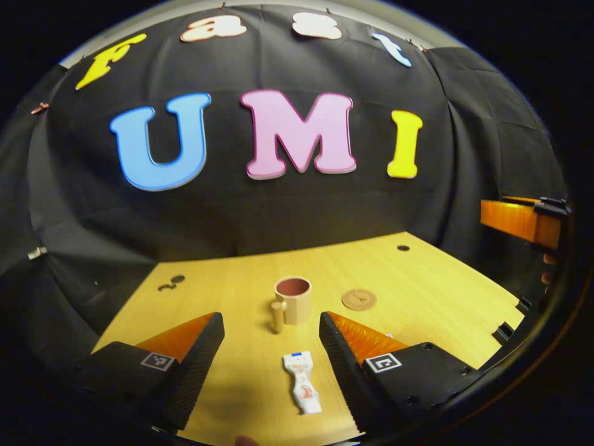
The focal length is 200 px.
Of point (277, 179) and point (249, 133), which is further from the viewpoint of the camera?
point (277, 179)

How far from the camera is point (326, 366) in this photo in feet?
0.899

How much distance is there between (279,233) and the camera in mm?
688

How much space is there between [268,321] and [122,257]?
597mm

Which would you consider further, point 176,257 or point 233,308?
point 176,257

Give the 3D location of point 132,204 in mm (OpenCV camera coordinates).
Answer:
(-527, -72, 474)

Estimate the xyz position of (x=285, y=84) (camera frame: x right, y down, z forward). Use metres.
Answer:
(-0.018, -0.489, 0.475)

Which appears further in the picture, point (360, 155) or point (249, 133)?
point (360, 155)

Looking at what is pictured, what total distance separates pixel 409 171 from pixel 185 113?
835mm

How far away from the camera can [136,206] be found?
19.04 inches

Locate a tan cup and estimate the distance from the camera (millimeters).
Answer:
(292, 300), 362 millimeters

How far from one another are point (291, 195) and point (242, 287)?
0.357m

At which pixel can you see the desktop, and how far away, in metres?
[435, 292], 0.431 metres

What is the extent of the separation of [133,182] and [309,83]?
660mm

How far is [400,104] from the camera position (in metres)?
0.575

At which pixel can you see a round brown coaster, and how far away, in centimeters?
(359, 300), 46.2 centimeters

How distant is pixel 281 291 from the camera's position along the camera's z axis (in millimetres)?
414

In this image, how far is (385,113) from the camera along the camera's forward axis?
1.905 ft

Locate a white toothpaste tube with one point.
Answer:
(302, 382)

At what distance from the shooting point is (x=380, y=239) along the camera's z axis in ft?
2.695

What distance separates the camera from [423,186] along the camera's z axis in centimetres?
74.9
